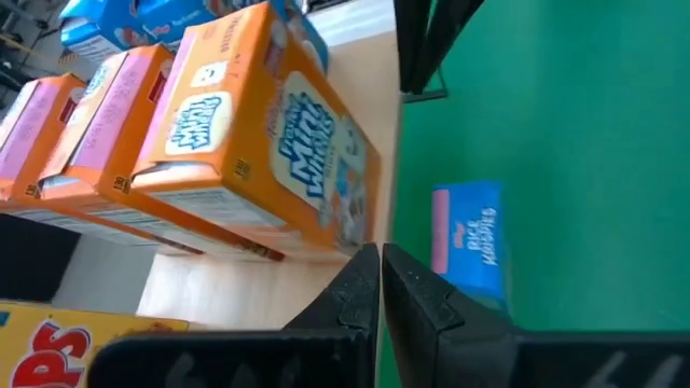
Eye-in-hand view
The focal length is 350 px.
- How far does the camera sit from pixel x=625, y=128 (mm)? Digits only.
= 306
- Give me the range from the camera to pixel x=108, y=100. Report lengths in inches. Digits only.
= 5.5
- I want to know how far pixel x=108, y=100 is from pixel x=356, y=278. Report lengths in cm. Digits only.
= 13.1
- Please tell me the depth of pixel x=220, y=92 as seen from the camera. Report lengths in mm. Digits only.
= 113
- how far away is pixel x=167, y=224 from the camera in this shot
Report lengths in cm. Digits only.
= 15.7
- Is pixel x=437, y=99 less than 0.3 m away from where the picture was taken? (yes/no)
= no
